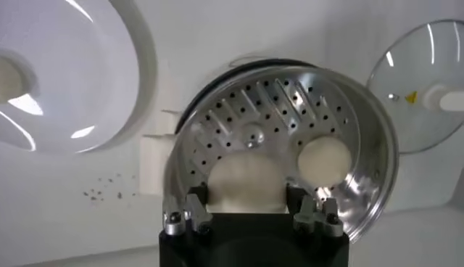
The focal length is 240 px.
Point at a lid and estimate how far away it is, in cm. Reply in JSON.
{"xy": [424, 80], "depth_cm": 51.2}
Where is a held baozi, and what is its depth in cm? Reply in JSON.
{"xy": [246, 181], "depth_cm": 22.6}
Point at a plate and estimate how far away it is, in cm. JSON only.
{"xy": [109, 73], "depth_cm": 41.4}
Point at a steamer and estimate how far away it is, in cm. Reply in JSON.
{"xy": [362, 130], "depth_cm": 34.9}
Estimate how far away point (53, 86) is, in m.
0.416
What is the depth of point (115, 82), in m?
0.418
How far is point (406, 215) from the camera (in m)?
0.624
